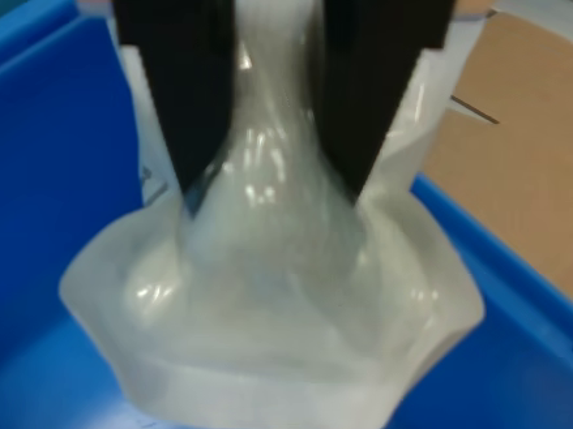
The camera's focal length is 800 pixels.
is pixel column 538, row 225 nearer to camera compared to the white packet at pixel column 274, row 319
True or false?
False
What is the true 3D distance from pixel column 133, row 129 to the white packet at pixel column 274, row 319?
~19.2 centimeters
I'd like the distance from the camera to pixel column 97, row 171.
~29.2 centimeters
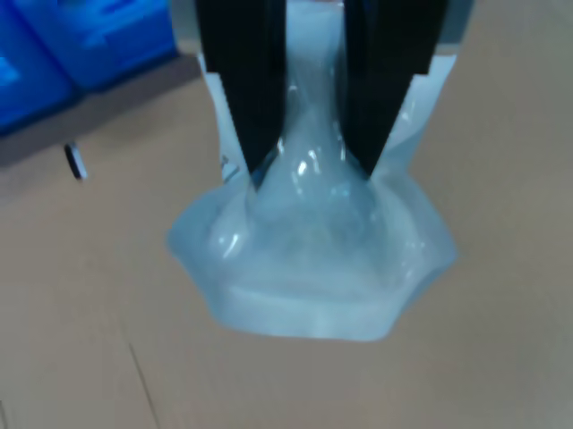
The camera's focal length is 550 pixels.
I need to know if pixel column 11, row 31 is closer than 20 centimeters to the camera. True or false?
False
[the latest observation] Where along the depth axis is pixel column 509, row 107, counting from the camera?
~33.1 centimeters
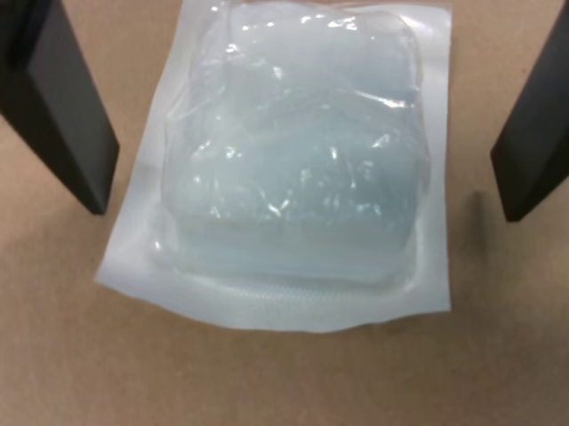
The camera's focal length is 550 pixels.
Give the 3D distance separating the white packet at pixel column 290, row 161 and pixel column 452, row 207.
~4.6 centimeters
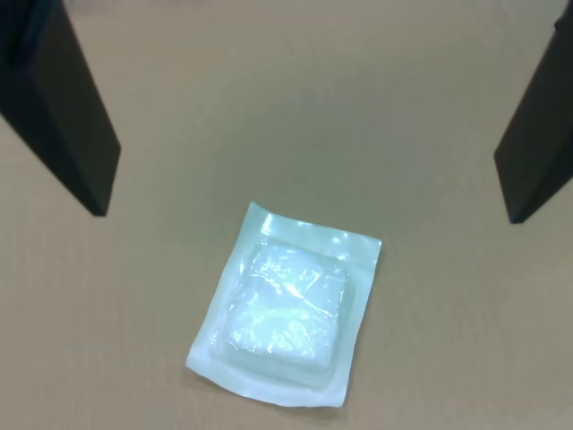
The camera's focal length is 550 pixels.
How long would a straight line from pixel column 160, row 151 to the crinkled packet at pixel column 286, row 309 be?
~11.9 centimeters
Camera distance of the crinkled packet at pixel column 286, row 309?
~23.4 centimeters
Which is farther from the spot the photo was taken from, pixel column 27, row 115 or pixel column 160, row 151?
Pixel column 160, row 151
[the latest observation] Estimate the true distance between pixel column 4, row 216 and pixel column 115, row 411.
~11.3 centimeters
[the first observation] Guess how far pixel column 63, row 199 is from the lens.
~28.7 centimeters
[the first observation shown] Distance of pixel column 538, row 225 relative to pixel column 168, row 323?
~29.6 centimeters
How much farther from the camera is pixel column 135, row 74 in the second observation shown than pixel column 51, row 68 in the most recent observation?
27.1 centimeters
